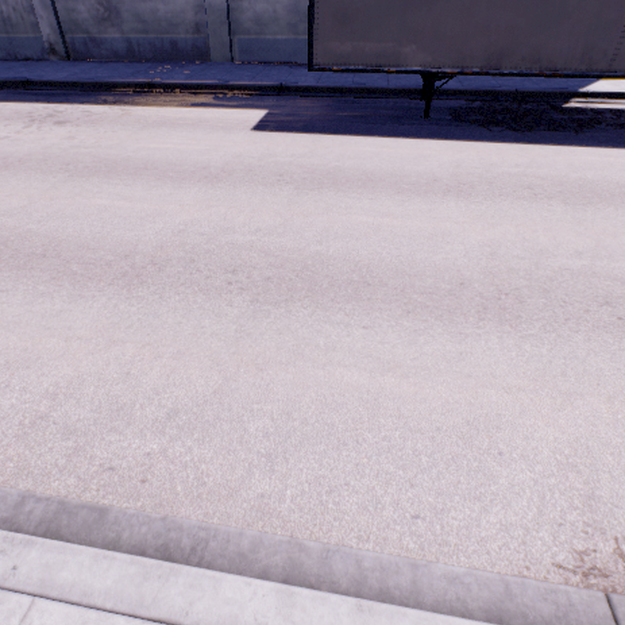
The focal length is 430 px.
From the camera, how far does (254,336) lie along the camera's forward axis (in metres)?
5.17

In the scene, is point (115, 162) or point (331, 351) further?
point (115, 162)

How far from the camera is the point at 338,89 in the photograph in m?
14.9

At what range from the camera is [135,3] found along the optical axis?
1773 cm

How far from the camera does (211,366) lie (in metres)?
4.77

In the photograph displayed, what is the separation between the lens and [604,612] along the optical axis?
10.1ft

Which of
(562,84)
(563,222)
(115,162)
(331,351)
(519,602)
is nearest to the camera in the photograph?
(519,602)

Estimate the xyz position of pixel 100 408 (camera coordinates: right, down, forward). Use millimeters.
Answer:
(-2152, 963, 4282)

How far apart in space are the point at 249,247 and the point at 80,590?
4912 millimetres

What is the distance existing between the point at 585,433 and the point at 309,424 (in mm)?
2577

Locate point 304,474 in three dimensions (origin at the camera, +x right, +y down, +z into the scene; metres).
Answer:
(-0.08, 1.40, 3.82)

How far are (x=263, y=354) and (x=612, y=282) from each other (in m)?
4.94

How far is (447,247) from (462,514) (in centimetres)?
430

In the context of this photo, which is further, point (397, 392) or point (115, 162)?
point (115, 162)

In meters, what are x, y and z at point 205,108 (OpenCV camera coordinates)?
(-3.46, -6.58, 13.46)

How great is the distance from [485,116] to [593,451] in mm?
11431

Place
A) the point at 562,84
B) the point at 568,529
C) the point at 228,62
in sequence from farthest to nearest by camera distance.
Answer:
the point at 228,62
the point at 562,84
the point at 568,529

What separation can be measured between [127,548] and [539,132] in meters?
12.9

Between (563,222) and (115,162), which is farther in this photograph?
(115,162)

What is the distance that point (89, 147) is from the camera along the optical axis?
1043 centimetres

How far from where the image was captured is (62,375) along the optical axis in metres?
4.59

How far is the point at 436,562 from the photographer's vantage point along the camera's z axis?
3280mm

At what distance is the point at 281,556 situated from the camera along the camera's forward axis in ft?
10.6
